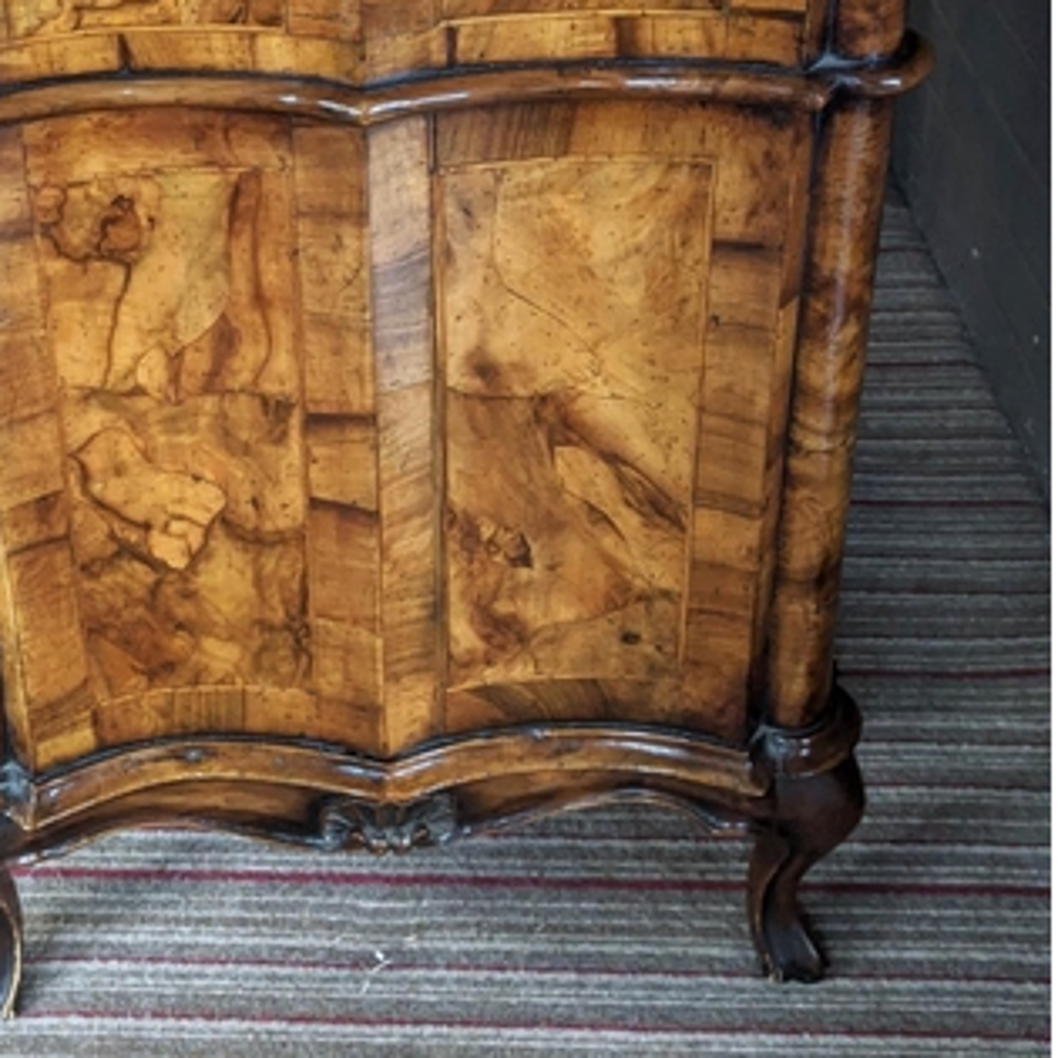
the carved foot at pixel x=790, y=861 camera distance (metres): 1.76
